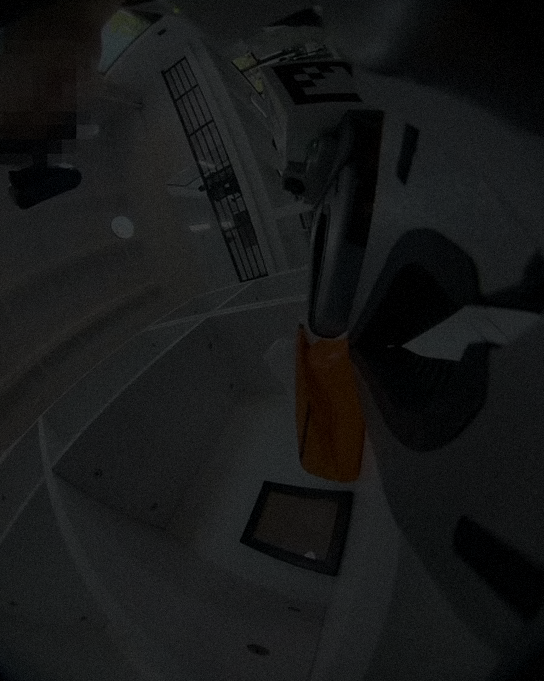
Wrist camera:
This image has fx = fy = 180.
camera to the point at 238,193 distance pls Roughly 3.39 m from the viewpoint.
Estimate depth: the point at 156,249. About 3.71 m.
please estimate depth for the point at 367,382 Maybe 0.08 m.
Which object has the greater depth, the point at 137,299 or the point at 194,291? My answer is the point at 194,291.
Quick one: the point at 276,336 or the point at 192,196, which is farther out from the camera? The point at 192,196 is the more distant one.
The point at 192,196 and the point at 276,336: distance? Roughly 5.92 m in a straight line.
